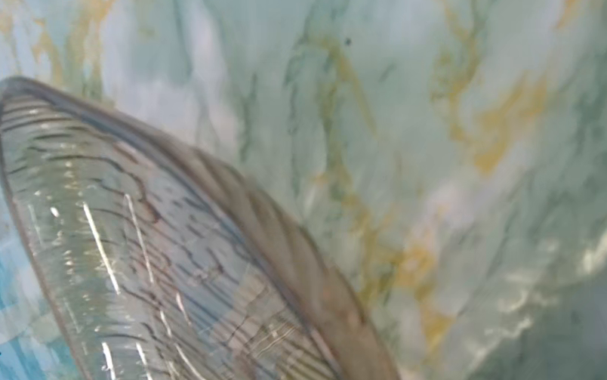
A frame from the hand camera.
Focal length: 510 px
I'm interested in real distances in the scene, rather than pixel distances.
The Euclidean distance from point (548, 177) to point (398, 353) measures 49mm.
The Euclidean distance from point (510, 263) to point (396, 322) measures 30mm.
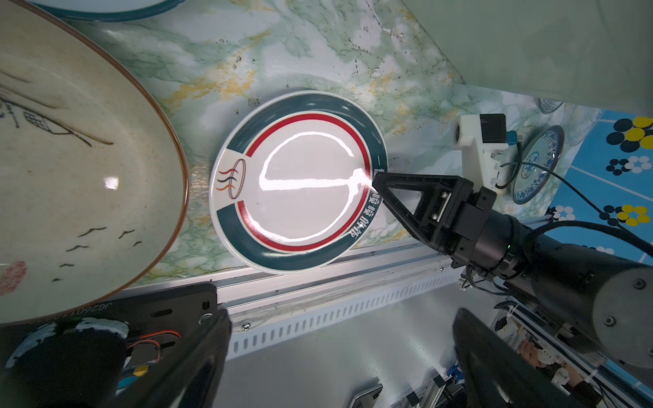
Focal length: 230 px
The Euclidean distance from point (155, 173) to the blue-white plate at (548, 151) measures 657mm.
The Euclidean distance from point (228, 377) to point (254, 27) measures 371mm.
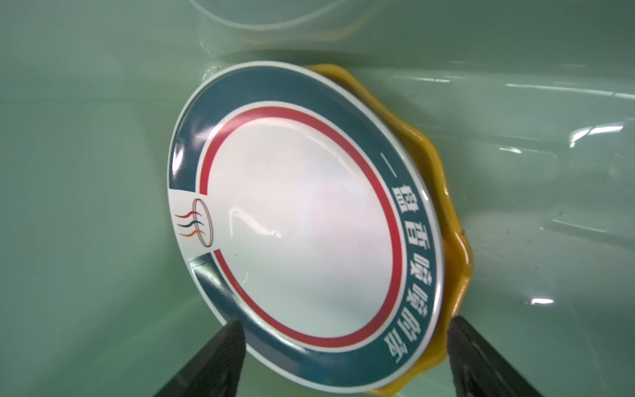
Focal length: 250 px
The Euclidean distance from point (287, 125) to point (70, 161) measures 118mm.
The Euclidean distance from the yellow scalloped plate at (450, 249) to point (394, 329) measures 47mm.
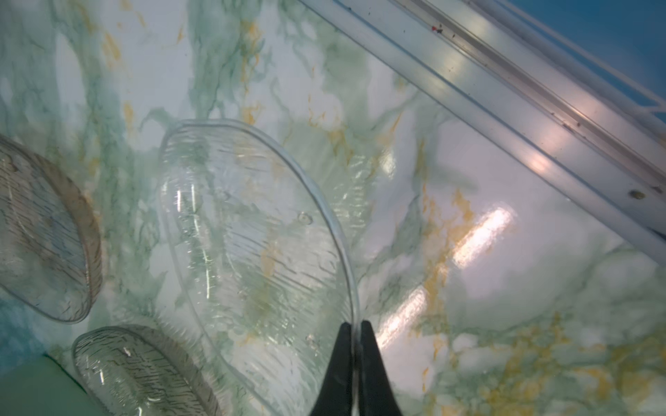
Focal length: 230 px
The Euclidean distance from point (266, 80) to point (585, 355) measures 196mm.
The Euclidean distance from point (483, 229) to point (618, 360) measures 85mm.
